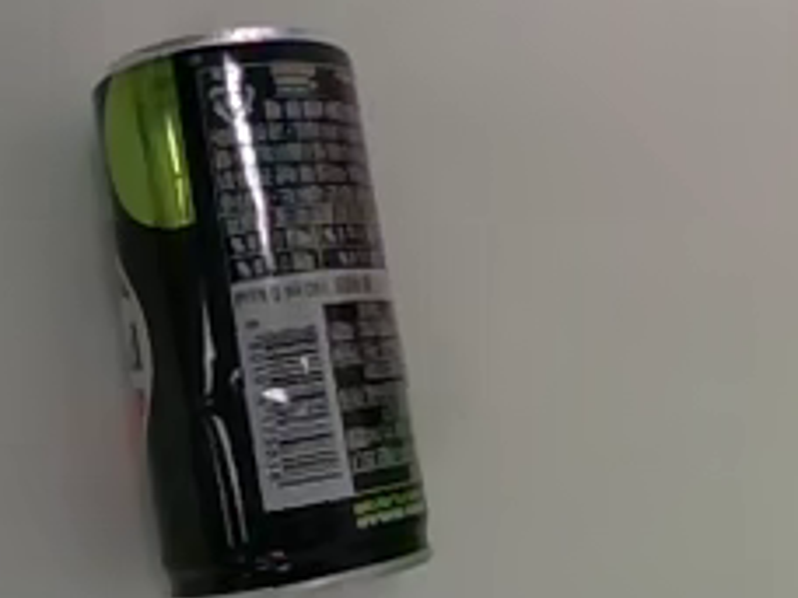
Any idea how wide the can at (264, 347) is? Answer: Approximately 5.0cm.
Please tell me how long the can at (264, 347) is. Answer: Approximately 10.1cm.
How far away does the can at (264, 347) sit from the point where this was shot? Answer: Approximately 24.8cm.
